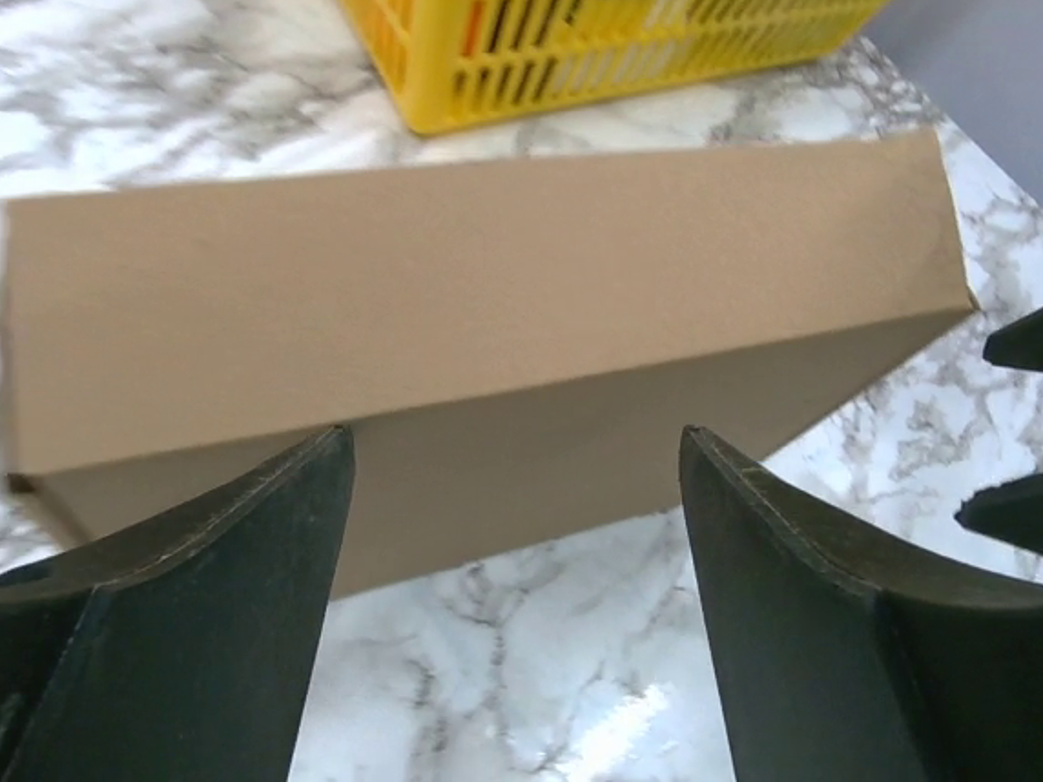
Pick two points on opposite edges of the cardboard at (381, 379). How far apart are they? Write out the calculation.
Real span ≈ 25.1 cm
Opposite edges: (4, 408), (932, 338)
Span in the image = √((932 - 4)² + (408 - 338)²) = 931 px
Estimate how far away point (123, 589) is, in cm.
7.0
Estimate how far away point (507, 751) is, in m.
0.30
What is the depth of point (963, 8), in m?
0.61
